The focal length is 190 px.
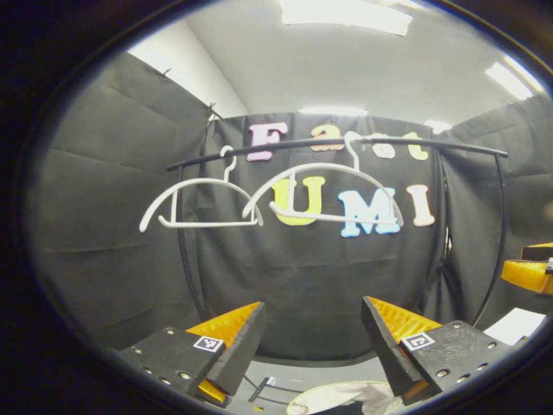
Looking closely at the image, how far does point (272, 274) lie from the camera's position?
31.77 inches

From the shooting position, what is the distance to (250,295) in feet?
2.693

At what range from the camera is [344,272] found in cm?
77.8

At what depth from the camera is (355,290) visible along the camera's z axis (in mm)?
768

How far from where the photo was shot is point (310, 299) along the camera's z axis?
79.3cm

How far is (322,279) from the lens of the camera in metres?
0.788

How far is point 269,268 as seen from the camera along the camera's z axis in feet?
2.651
